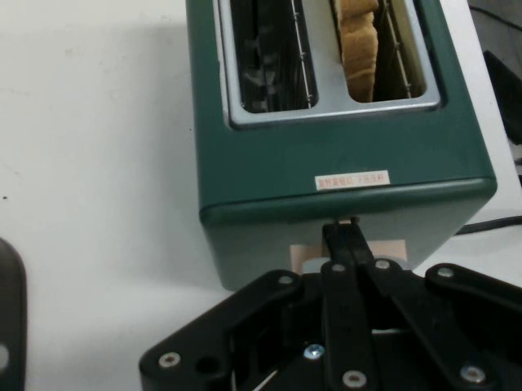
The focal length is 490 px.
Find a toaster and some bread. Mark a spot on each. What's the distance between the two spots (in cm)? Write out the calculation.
Toaster: at (298, 158), depth ~ 20.7 cm
Bread: at (357, 32), depth ~ 21.2 cm
Offset in the image plane ~ 6.0 cm
Depth offset = 21.2 - 20.7 = 0.5 cm
Straight-line distance = sqrt(offset in the image plane**2 + depth offset**2) = sqrt(6.0**2 + 0.5**2) = 6.0 cm
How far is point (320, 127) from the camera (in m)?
0.212
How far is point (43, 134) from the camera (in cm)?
39.5
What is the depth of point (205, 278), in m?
0.349
